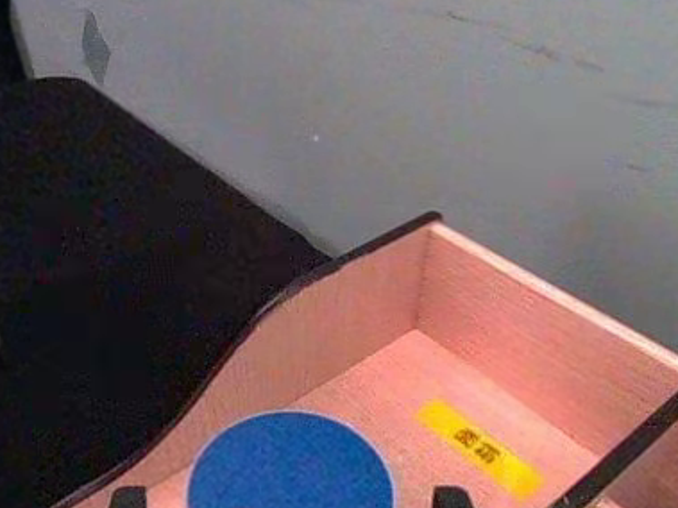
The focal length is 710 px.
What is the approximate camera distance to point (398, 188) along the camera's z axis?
1.385 feet

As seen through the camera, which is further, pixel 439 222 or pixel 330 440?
pixel 439 222

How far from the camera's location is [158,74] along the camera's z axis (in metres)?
0.601

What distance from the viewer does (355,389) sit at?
280 millimetres

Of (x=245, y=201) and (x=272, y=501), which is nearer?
(x=272, y=501)

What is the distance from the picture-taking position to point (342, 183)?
0.460 meters

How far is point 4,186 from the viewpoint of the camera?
0.556 meters

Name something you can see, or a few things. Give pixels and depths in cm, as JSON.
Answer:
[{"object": "blue lid", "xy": [287, 487], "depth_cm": 16.8}]

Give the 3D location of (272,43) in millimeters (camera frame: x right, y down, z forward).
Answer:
(-44, -136, 460)

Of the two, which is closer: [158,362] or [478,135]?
[478,135]

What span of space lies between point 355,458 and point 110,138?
52.2 centimetres

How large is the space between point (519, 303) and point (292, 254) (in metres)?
0.254

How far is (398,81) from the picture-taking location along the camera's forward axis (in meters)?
0.387

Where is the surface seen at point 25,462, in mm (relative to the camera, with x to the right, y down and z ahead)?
(-160, 107, 339)

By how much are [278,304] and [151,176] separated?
370 mm

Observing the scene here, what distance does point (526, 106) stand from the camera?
1.092 feet

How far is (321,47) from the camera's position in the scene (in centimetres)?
42.6

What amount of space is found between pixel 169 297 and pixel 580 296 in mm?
246
